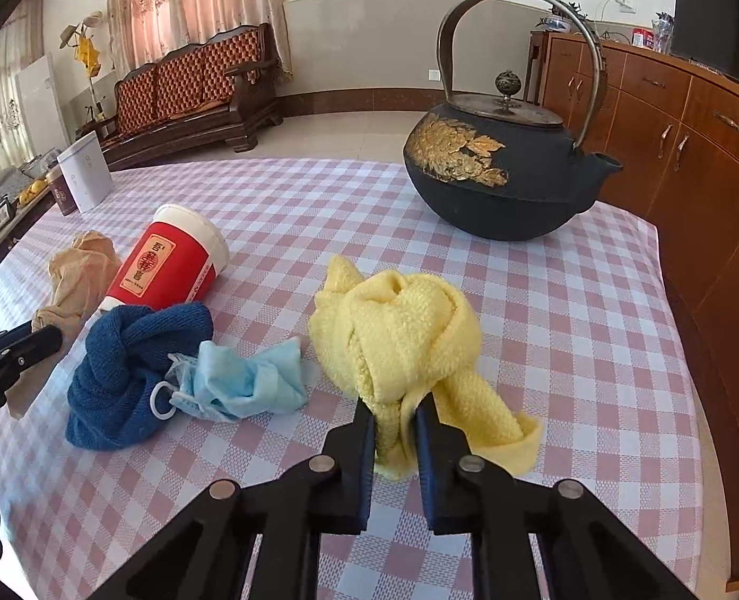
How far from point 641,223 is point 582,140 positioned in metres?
0.201

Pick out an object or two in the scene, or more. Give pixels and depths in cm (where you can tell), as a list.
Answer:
- knotted blue cloth [129,370]: 12.5 cm
- knotted yellow cloth [405,331]: 11.0 cm
- wooden cabinet [707,163]
- crumpled light blue face mask [240,381]: 12.1 cm
- black cast-iron teapot [500,172]: 17.1 cm

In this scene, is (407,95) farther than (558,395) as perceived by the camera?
Yes

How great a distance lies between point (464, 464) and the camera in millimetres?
73

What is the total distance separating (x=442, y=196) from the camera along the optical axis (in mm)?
206

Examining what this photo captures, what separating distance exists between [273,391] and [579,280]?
206mm

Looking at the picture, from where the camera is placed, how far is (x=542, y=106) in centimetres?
147.8

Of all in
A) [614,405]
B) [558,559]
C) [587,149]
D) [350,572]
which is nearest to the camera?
[558,559]

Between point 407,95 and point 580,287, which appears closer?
point 580,287

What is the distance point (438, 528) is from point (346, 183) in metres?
0.304

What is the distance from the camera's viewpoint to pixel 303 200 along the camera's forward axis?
0.966 ft

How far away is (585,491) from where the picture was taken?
5.6 centimetres

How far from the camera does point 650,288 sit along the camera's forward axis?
0.184 metres

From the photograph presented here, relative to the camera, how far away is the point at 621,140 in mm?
835

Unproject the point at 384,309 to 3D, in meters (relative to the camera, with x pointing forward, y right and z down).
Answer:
(0.116, 0.005, 0.003)

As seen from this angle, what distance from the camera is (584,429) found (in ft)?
0.410

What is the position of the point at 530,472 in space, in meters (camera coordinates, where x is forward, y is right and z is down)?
(0.116, 0.070, 0.076)

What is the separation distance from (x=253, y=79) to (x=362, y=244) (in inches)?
84.51
